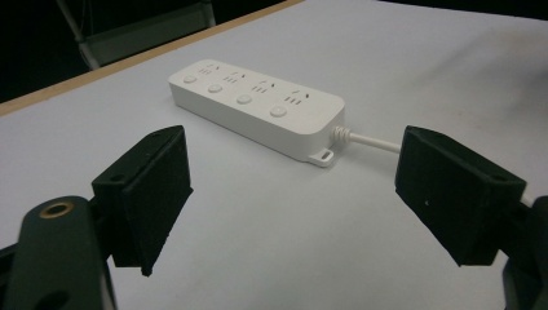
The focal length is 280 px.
Which lies at a shorter distance from the camera: the point at 321,237 or the point at 482,142?
(1) the point at 482,142
(2) the point at 321,237
Answer: 2
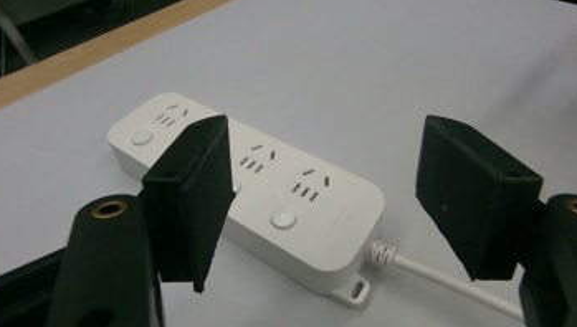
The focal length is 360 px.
Which lies at a shorter distance from the camera: the point at 144,99 or the point at 443,223?
(1) the point at 443,223
(2) the point at 144,99
Answer: 1
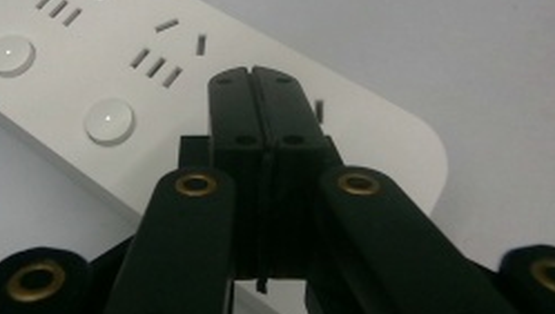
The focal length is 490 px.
Which lies at a shorter distance from the camera: the point at 270,248 or the point at 415,261?
(1) the point at 270,248
(2) the point at 415,261
Answer: 2
